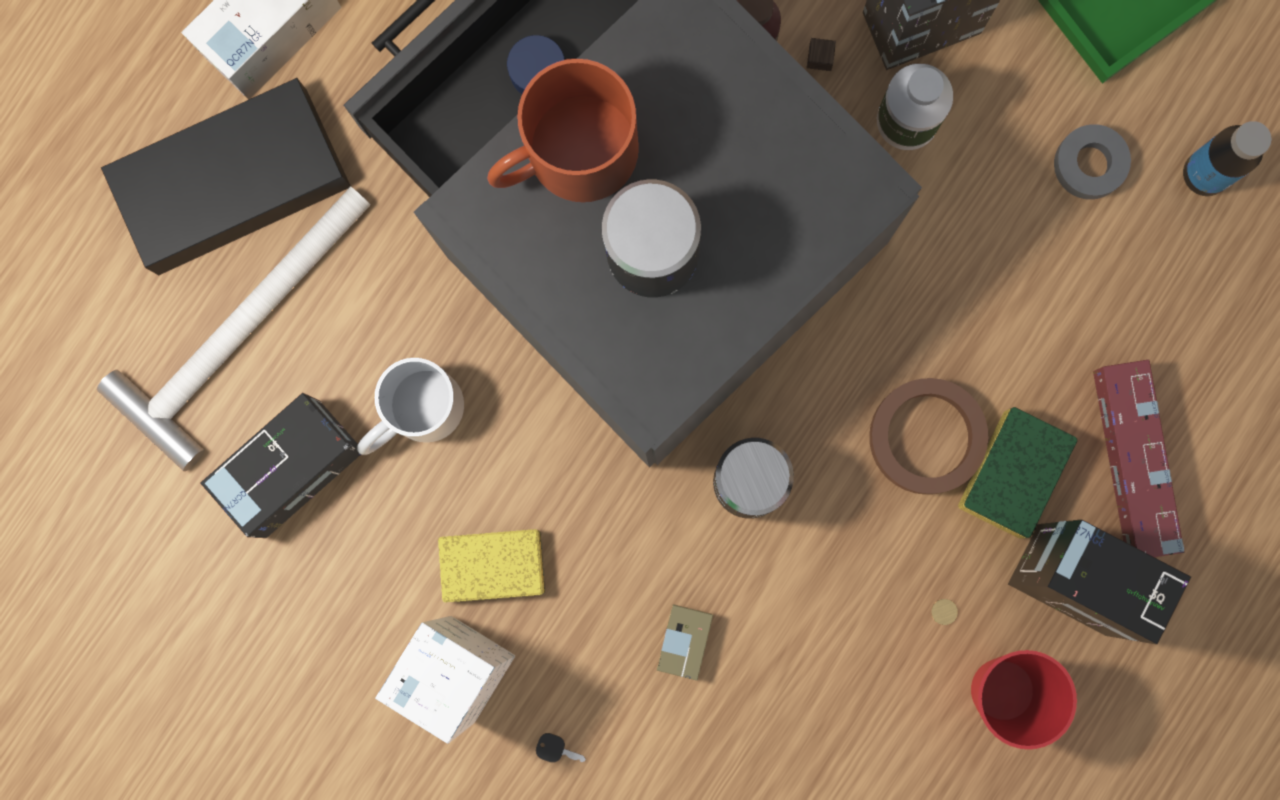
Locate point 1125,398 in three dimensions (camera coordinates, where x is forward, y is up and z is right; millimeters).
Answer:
(1602, 1, 432)

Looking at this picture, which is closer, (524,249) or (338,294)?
(524,249)

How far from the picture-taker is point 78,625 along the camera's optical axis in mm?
1643

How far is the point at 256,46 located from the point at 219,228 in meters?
0.17

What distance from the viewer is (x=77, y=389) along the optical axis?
1.66 meters

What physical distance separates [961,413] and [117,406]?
0.77 metres

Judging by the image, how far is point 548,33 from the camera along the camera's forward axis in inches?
61.58

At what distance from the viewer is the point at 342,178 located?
5.362 feet

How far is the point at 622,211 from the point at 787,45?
0.42 m

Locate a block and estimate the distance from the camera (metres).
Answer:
(821, 54), 1.654 metres

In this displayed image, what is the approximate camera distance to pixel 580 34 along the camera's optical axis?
156.4cm

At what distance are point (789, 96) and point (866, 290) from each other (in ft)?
0.86

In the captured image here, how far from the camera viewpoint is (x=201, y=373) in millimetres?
1638

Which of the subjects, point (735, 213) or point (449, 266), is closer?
point (735, 213)

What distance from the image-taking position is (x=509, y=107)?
5.115 feet

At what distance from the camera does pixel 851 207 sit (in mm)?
1446

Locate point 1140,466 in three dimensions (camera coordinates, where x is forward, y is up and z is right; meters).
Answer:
(1.596, -0.059, 0.444)
